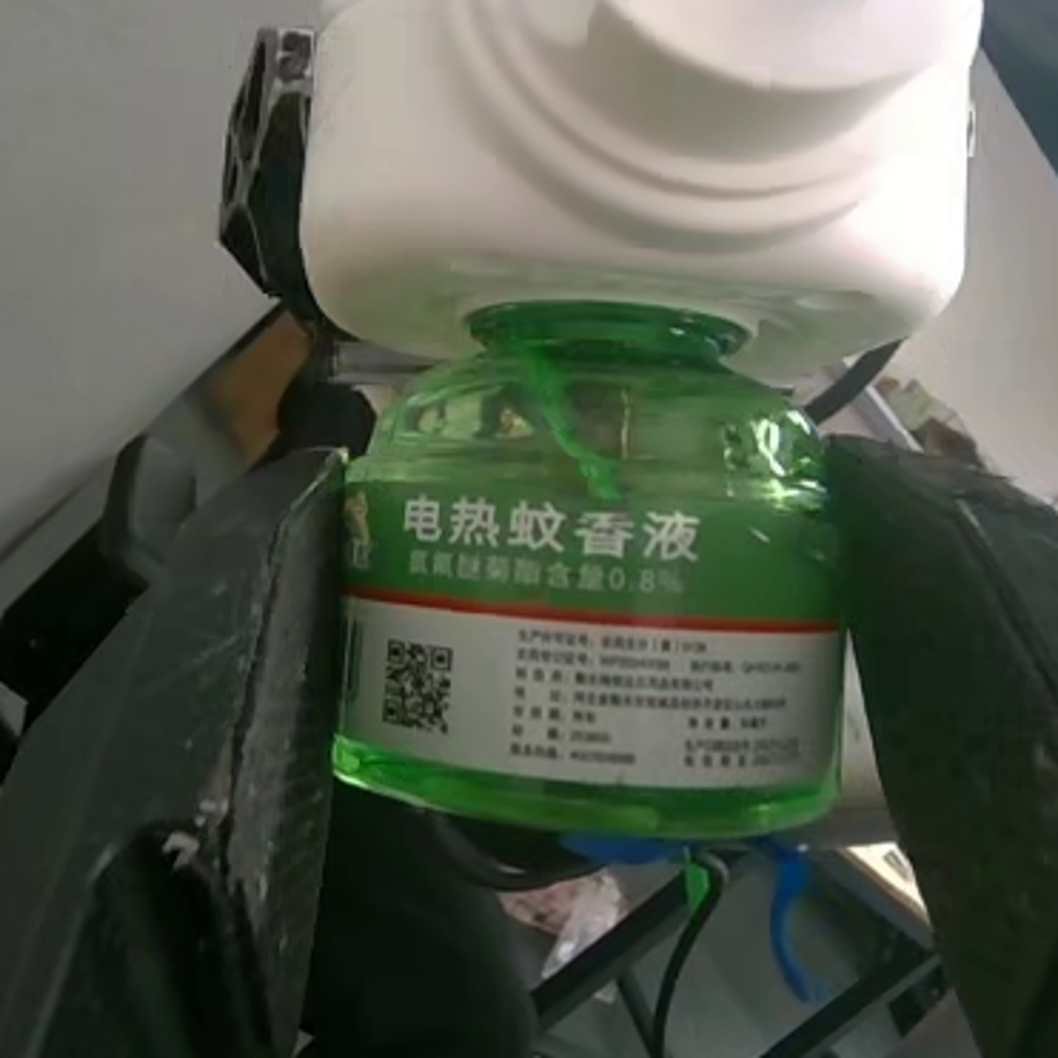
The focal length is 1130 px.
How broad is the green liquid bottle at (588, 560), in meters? 0.039 meters
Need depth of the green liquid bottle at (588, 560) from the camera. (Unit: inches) 3.3 inches
